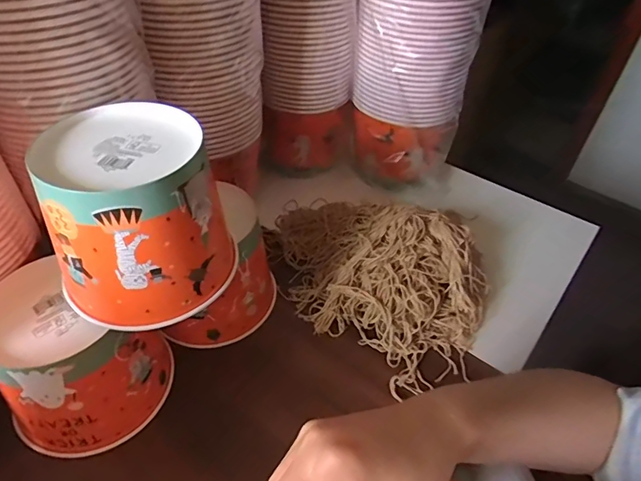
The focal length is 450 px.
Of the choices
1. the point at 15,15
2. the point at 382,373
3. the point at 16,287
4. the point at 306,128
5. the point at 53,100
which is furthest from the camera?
the point at 306,128

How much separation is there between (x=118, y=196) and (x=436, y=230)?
39.0cm

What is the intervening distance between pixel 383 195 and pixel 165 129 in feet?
1.527

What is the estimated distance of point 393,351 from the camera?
1.736 ft

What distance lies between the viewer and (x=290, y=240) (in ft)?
2.121

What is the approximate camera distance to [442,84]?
0.647 m

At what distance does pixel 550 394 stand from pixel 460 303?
0.240 meters

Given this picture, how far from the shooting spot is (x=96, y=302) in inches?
14.76

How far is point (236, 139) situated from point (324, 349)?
282 millimetres

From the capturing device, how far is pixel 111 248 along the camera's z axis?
0.335m

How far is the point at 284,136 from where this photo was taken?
72.1 cm

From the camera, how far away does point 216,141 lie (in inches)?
22.04

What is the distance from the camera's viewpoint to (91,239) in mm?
330

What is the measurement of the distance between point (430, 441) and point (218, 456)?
0.299m

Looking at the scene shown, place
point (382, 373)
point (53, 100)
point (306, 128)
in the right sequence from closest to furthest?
point (53, 100) < point (382, 373) < point (306, 128)

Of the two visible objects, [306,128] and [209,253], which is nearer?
[209,253]

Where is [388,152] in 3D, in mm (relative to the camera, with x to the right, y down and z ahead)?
(106, -138, 717)

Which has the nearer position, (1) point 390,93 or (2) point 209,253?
(2) point 209,253

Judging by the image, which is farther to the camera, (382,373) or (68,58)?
(382,373)

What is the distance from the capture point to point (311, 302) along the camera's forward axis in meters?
0.578

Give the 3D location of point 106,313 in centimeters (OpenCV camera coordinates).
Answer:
(-18.2, 6.2, 38.0)

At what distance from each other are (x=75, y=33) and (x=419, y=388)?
0.475m

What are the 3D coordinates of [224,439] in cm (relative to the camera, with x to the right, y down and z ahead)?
(-9.9, 20.5, 46.6)
